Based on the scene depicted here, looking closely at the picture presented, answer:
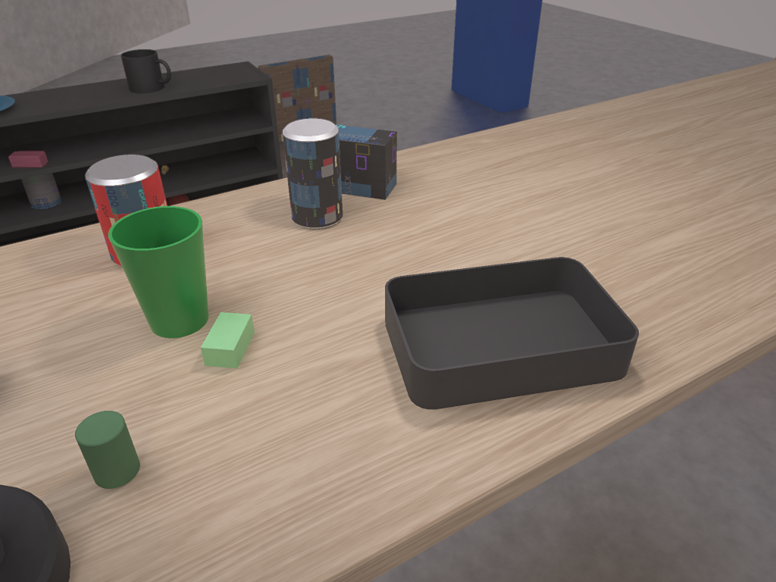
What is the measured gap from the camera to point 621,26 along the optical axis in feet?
16.84

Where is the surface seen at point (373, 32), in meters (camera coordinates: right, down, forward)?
(-0.114, -2.090, 4.958)

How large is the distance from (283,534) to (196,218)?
11.86 inches

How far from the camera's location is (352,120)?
332.9 cm

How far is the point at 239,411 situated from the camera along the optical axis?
51.9 cm

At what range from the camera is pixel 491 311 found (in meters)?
0.63

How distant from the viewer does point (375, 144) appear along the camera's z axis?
79.3cm

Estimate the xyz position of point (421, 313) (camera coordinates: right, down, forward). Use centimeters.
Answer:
(3.4, 2.3, 62.4)

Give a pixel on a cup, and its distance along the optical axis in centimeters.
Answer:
(166, 268), 54.2 centimeters

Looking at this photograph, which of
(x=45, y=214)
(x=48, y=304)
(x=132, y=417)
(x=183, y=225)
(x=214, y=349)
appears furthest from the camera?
(x=45, y=214)

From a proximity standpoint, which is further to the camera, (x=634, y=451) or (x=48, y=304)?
(x=634, y=451)

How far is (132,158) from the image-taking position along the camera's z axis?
26.76 inches

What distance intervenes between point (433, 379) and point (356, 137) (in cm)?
42.3

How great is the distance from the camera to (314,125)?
0.73m

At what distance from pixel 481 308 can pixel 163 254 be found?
0.31m

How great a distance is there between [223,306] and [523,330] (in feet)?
1.01

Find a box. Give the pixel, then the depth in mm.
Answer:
(367, 161), 810 mm

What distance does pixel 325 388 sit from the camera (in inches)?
21.28

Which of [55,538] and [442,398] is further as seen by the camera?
[442,398]
